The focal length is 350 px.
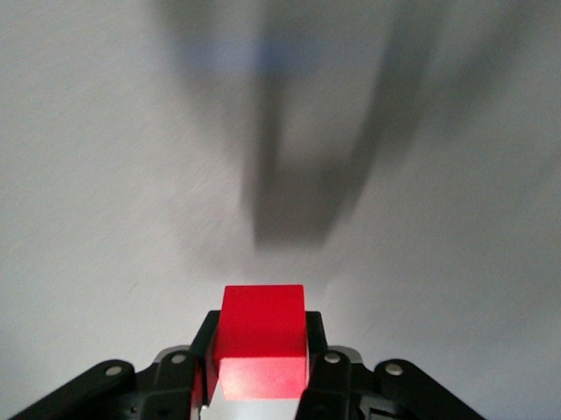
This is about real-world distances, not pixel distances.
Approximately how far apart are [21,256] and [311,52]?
0.187 meters

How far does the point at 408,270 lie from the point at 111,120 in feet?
0.562

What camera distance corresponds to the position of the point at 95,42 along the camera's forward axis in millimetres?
121

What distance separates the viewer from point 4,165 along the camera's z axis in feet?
0.502

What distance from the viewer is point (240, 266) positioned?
0.199 m

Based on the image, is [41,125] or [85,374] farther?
[41,125]

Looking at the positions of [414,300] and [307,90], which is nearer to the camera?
[307,90]

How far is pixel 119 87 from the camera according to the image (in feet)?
0.432

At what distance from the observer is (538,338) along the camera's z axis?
260 millimetres

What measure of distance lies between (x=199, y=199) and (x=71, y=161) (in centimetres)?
5.8

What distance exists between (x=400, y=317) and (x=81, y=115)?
21.8 cm

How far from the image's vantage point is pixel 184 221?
176 mm

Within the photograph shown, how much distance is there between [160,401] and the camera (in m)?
0.090

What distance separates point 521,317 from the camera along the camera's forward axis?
240mm

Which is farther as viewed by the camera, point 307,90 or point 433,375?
point 433,375

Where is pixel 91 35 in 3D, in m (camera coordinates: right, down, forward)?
(-0.065, -0.060, 0.120)

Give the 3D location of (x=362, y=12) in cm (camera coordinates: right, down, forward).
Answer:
(2.7, -6.6, 11.7)

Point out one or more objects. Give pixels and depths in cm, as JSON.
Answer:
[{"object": "red cube", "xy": [264, 342], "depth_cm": 13.1}]
